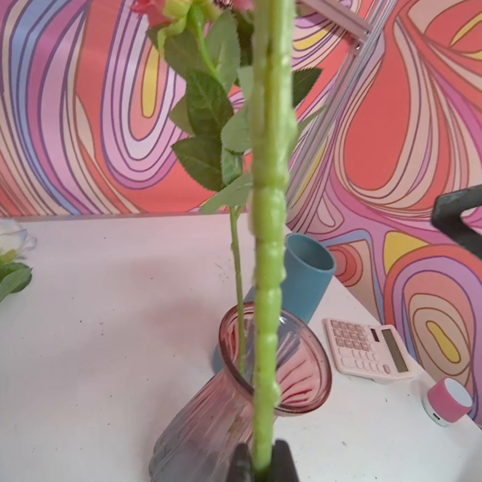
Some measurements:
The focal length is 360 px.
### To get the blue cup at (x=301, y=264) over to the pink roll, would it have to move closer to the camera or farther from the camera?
farther

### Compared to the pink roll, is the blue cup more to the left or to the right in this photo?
left

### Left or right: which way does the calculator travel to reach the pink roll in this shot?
right

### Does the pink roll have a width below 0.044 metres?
No

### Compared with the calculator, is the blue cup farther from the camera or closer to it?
closer

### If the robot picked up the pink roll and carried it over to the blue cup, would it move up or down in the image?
up

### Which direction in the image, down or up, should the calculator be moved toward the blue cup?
up

